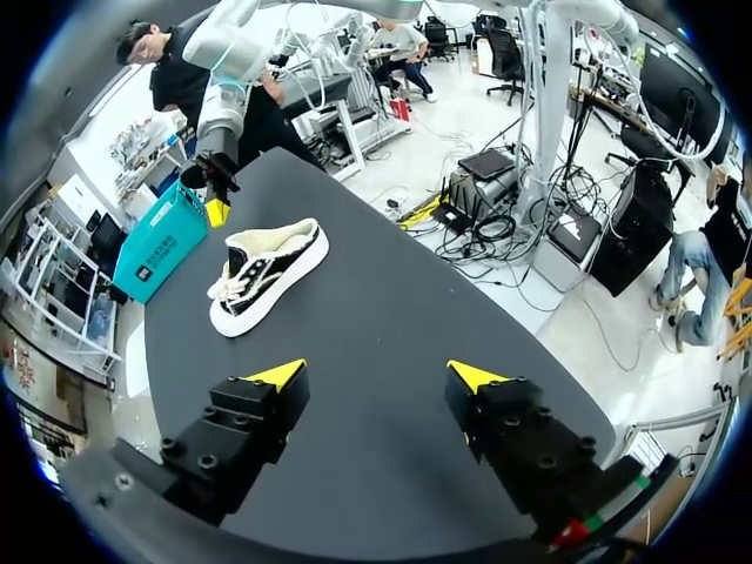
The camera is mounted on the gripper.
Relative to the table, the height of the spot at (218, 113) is 10.8 in.
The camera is 12.8 in above the table.
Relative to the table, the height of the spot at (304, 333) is 0.0 in.
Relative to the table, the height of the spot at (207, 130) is 10.2 in.
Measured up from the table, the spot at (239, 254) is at 4.5 in.
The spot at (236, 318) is 1.6 in above the table.
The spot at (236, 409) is 10.2 in above the table.
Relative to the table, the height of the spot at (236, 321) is 1.5 in.
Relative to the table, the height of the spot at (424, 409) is 0.0 in.
